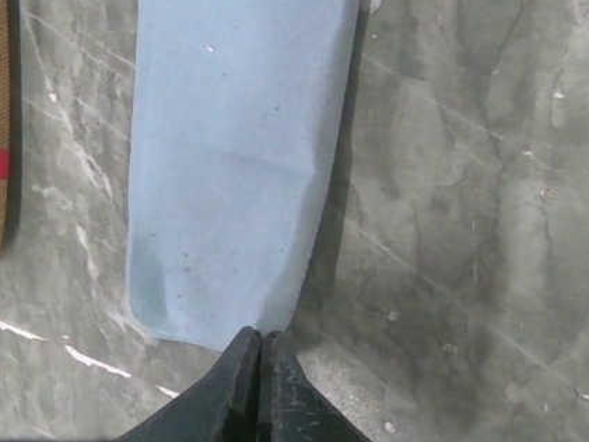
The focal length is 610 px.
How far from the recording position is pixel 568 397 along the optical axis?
5.09 inches

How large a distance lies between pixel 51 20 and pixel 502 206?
15.0 cm

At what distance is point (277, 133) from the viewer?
15.4 cm

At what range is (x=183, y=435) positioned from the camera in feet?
0.262

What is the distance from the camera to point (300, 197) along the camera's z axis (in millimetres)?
153

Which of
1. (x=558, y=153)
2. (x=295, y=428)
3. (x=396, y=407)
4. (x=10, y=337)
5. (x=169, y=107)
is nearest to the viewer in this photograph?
(x=295, y=428)

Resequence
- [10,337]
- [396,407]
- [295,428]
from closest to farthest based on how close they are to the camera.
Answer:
[295,428] < [396,407] < [10,337]

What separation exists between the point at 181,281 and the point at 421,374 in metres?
0.073

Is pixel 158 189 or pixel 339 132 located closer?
pixel 339 132

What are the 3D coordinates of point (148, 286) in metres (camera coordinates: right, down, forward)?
(-0.044, 0.020, 0.180)

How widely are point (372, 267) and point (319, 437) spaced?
0.241 ft

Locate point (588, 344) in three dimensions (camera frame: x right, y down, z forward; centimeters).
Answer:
(6.3, 2.6, 12.7)

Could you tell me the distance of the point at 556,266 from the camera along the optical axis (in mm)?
129

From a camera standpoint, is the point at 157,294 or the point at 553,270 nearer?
the point at 553,270

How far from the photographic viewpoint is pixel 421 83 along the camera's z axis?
0.140m

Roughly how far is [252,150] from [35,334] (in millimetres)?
114

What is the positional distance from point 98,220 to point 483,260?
12.0cm

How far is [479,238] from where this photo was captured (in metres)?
0.136

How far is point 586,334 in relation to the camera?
12.7 centimetres

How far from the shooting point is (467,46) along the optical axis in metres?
0.135

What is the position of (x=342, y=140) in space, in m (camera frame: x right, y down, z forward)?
(0.012, -0.019, 0.151)

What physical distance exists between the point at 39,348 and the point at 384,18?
16.0 cm
